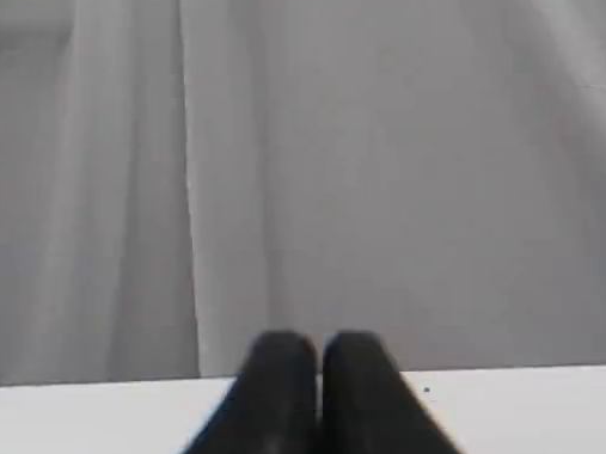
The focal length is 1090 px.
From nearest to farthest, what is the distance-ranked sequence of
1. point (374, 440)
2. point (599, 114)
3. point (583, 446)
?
point (374, 440)
point (583, 446)
point (599, 114)

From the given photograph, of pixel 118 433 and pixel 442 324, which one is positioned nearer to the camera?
pixel 118 433

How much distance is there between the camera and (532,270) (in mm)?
841

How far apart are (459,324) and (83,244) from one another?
0.30m

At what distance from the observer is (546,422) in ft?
2.30

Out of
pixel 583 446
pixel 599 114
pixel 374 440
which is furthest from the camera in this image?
pixel 599 114

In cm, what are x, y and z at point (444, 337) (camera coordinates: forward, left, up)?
(86.8, -11.2, -8.7)

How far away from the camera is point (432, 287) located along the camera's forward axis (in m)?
0.85

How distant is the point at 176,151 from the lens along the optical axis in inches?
31.37

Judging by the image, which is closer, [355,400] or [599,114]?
[355,400]

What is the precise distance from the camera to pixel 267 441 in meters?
0.09

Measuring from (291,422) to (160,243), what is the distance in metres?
0.74

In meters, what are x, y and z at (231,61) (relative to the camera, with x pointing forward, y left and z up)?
(0.772, 0.051, 0.118)

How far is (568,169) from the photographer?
80.3 cm

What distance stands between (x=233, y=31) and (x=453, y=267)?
24.9 cm

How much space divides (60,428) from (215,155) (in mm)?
218

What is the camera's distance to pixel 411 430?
0.307 ft

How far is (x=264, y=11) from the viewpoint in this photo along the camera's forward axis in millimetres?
761

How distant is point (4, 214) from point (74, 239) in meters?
0.06

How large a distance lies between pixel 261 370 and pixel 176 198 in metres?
0.71

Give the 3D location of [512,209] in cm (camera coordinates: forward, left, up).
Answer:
(82.2, -15.8, 1.3)

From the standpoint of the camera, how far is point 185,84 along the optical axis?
0.78m

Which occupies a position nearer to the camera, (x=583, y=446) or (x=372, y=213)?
(x=583, y=446)
